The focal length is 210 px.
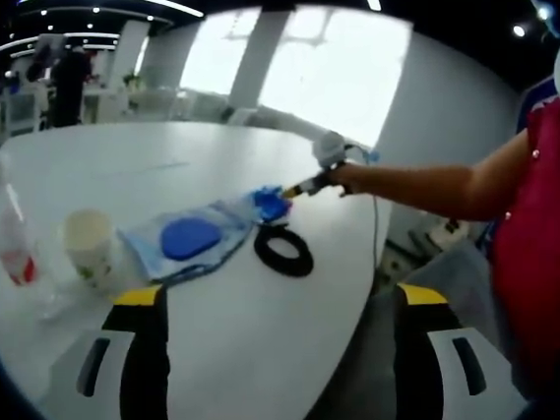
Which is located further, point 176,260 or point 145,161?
point 145,161

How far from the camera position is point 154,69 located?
12.768 feet

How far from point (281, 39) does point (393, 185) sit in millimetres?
3117

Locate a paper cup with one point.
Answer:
(89,249)

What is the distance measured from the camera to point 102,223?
167 millimetres

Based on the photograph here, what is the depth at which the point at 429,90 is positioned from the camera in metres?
1.58

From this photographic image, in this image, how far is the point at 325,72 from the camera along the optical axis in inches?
85.99

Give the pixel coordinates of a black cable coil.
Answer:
(283, 252)

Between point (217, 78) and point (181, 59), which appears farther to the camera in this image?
point (181, 59)

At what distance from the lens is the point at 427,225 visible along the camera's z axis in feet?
5.32

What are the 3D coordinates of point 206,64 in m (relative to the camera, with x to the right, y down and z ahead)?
(-1.430, -2.790, 3.130)

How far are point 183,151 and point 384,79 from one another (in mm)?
2337

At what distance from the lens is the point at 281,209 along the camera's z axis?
1.543 feet

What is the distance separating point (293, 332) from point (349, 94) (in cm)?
256.0

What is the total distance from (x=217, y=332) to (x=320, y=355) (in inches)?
4.91

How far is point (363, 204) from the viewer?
0.77 metres

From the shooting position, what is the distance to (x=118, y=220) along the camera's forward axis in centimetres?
27.5

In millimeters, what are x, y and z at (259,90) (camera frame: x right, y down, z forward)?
(-305, -1762, 2708)

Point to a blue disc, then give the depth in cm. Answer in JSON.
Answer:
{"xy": [190, 238], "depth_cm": 30.0}

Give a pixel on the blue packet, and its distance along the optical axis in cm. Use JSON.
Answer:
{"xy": [271, 203], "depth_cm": 47.0}

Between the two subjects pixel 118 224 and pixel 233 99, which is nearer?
pixel 118 224

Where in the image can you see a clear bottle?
(10, 231)
